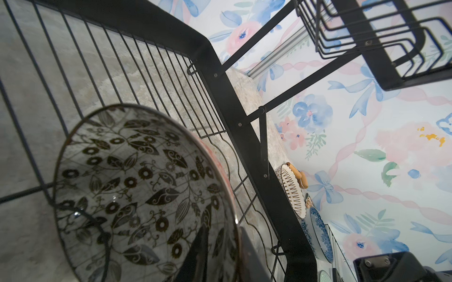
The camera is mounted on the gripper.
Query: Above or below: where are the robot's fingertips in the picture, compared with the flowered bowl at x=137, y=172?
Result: The robot's fingertips appear below the flowered bowl at x=137, y=172 in the picture.
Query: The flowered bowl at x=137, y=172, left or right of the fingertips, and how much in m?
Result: Just about 0.064 metres to the left.
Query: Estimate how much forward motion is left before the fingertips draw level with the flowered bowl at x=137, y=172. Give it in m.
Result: 0.034 metres or so.
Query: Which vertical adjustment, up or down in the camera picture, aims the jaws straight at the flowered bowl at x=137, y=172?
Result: Move the hand up.
